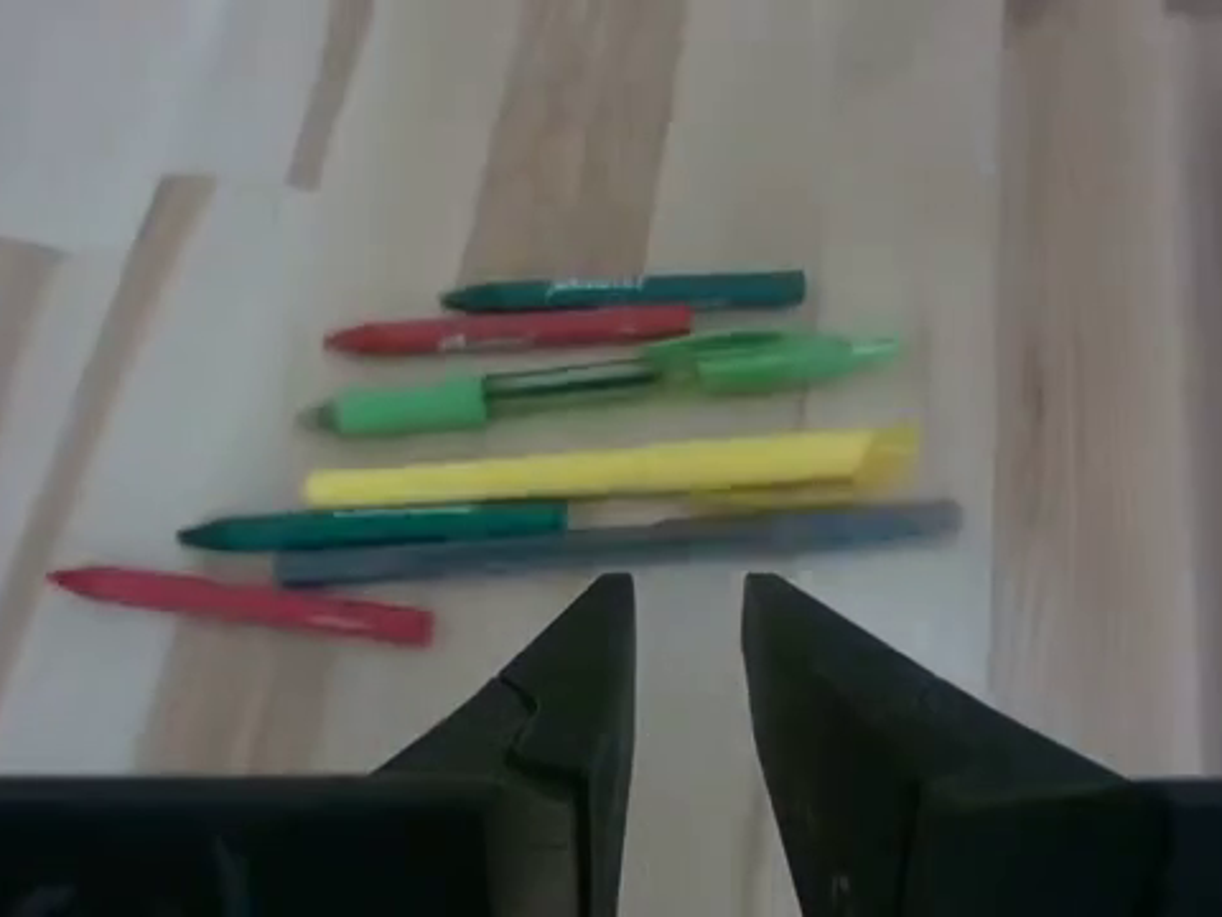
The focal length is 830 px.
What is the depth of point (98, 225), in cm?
21.8
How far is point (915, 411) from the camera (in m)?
0.20
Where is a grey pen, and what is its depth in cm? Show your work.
Pixel: (854, 526)
Edges: (275, 569), (958, 520)
Apparent size = sqrt((958 - 275)**2 + (569 - 520)**2) = 685 px
Real size ~ 15.3 cm
Distance = focal length * real size / apparent size = 830 * 15.3 / 685 = 18.5 cm
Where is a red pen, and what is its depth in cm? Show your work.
Pixel: (182, 594)
Edges: (49, 575), (432, 630)
Apparent size = sqrt((432 - 49)**2 + (630 - 575)**2) = 387 px
Real size ~ 8.9 cm
Distance = focal length * real size / apparent size = 830 * 8.9 / 387 = 19.1 cm
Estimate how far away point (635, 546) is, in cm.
18.3
